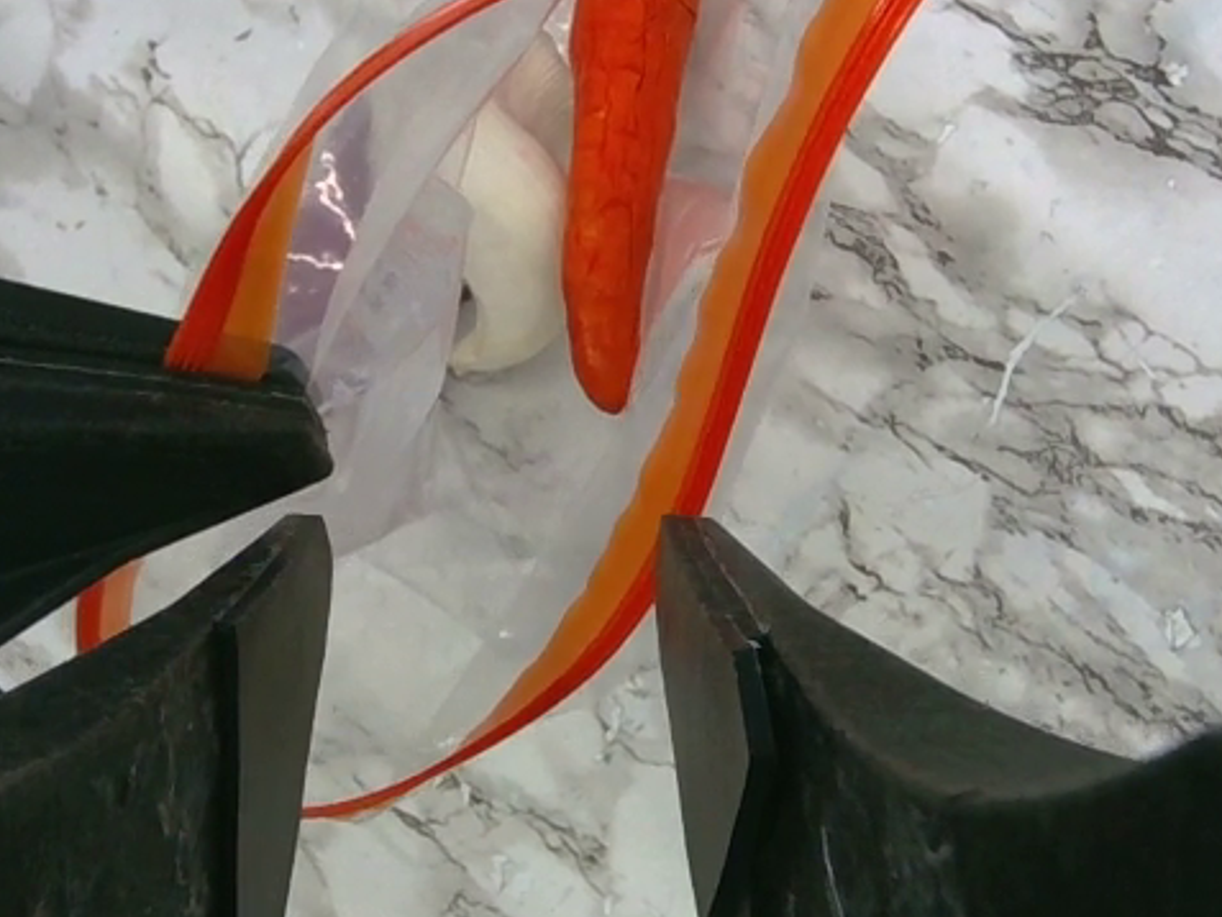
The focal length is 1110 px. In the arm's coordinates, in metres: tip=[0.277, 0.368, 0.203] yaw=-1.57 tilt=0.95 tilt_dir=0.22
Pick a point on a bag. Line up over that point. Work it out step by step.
Bag: pixel (495, 526)
Where the gripper would land: (704, 487)
Error right in the image ≈ -0.065 m
Error up in the image ≈ -0.013 m
Image right, in the arm's axes = (cos(yaw), sin(yaw)) = (cos(-1.57), sin(-1.57)) = (0.001, -1.000)
Image up, in the arm's axes = (-sin(yaw), cos(yaw)) = (1.000, 0.001)
Move = error right × image right + error up × image up = -0.065 × (0.001, -1.000) + (-0.013) × (1.000, 0.001) = (-0.013, 0.065) m
New position = tip + move = (0.277, 0.368) + (-0.013, 0.065) = (0.264, 0.433) m
Length of the move = √((-0.013)² + 0.065²) = 0.066 m
Already lined up (within 0.02 m)? 0.066 ≥ 0.02, so no
